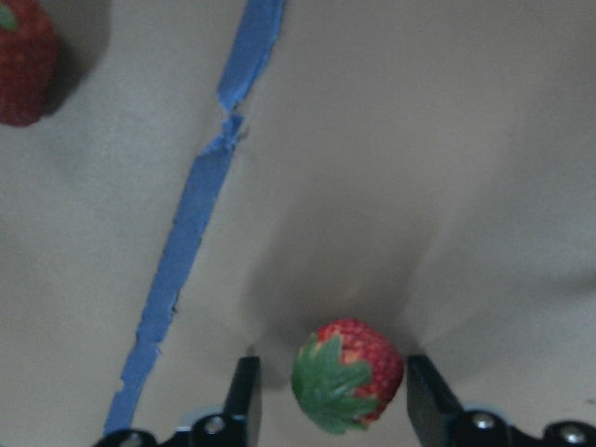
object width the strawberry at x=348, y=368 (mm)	28
